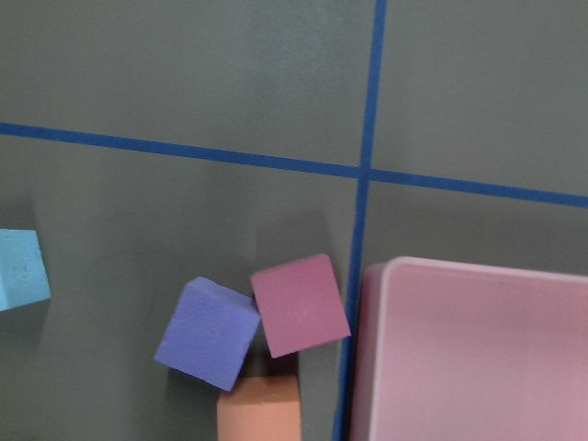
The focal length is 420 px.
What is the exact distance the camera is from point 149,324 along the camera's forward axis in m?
0.353

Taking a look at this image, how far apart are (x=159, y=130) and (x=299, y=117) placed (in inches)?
4.74

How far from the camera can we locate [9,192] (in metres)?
0.355

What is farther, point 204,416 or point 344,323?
point 204,416

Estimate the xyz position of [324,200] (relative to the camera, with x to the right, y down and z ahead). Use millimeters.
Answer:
(26, -16, 364)

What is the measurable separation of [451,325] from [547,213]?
130 mm

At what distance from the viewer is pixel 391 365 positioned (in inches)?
14.11

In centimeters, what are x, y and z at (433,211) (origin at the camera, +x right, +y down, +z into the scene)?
(12.0, -0.6, 36.7)

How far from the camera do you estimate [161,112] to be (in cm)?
36.4

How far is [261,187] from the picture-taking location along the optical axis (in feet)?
1.190

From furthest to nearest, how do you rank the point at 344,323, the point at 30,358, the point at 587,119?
the point at 587,119 → the point at 30,358 → the point at 344,323

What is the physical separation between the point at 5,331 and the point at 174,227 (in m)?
0.163

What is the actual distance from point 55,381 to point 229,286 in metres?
0.162

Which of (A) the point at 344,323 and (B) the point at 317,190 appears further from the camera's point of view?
(B) the point at 317,190

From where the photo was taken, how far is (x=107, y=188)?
1.175 ft

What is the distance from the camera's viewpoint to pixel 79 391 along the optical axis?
1.144 feet

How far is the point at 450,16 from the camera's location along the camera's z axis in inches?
14.87

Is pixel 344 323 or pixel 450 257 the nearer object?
pixel 344 323

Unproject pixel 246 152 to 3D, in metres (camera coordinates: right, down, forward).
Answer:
(-0.041, -0.057, 0.364)

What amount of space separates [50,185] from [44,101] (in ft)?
0.238

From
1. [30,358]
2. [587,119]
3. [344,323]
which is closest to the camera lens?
[344,323]

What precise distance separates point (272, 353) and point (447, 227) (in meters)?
0.186

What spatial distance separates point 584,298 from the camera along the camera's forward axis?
36.7 centimetres
